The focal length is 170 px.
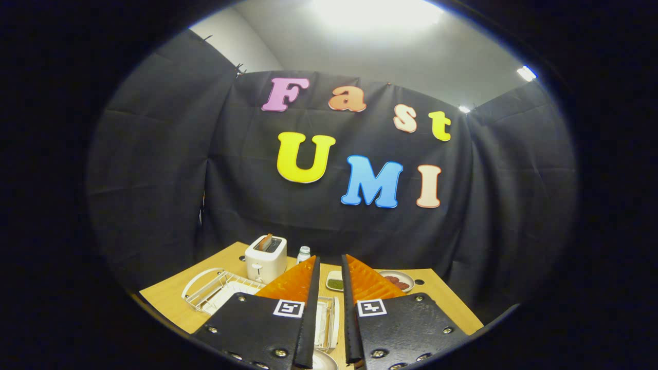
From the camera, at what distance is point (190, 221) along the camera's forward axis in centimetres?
71.8

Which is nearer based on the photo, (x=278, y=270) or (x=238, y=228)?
(x=278, y=270)

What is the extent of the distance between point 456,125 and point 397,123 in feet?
1.982

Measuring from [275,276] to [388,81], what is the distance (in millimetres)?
1636

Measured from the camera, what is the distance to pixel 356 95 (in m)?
0.986

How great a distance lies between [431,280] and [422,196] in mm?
596

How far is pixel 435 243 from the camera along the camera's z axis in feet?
3.065

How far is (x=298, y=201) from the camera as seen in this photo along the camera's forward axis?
912 mm

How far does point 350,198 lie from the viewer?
94.1cm

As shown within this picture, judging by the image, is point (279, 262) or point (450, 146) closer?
point (279, 262)

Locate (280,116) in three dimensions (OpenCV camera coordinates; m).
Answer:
(-0.324, -0.537, 0.920)

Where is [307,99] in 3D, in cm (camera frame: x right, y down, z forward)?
(-17.1, -69.8, 95.1)

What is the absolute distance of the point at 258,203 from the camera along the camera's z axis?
88.7 centimetres

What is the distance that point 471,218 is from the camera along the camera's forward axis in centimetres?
84.9

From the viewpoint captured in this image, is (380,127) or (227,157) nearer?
(227,157)

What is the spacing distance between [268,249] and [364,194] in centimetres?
61.9

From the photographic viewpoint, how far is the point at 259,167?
2.925 feet

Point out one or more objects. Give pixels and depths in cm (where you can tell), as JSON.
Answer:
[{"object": "wooden table", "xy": [169, 301]}, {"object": "small bottle", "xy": [304, 253], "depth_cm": 54.2}, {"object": "small square dish", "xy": [335, 282], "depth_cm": 60.8}, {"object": "dish rack", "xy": [213, 289], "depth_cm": 37.4}, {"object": "plate", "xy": [323, 361]}, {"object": "white toaster", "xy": [266, 258], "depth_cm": 48.0}]
